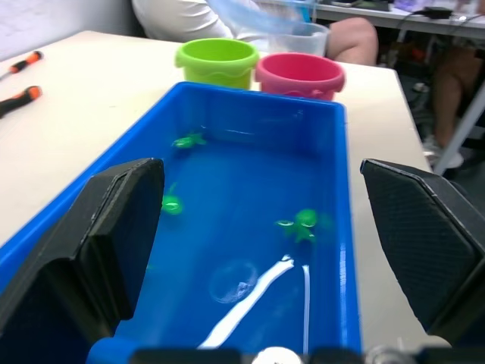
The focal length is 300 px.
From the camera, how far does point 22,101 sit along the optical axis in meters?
0.442

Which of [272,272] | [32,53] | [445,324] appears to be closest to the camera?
[445,324]

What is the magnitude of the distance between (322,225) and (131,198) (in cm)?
18.0

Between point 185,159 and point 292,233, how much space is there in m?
0.155

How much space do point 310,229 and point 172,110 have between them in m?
0.191

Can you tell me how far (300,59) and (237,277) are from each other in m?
0.325

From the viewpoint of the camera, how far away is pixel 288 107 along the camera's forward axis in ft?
1.062

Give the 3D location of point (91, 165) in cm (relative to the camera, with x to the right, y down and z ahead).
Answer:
(-10.7, -1.1, 21.5)

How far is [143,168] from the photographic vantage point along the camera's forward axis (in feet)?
0.256

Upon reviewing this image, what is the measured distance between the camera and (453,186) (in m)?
0.068

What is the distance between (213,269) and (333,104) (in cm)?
21.0

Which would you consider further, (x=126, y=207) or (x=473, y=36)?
(x=473, y=36)

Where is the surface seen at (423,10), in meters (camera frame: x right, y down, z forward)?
(0.649, -0.596, 1.019)

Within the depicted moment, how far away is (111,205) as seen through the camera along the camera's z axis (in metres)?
0.063

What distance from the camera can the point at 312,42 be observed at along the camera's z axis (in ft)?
1.460

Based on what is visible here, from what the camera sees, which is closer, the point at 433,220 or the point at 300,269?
the point at 433,220

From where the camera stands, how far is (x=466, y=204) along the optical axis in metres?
0.063

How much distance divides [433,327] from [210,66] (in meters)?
0.353

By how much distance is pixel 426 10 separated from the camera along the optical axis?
1.012 meters

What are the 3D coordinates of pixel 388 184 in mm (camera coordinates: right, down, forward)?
(42, 1, 83)

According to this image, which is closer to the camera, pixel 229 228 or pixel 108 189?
pixel 108 189

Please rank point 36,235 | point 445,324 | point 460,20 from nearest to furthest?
point 445,324 < point 36,235 < point 460,20

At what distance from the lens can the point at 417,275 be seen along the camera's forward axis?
0.227 ft
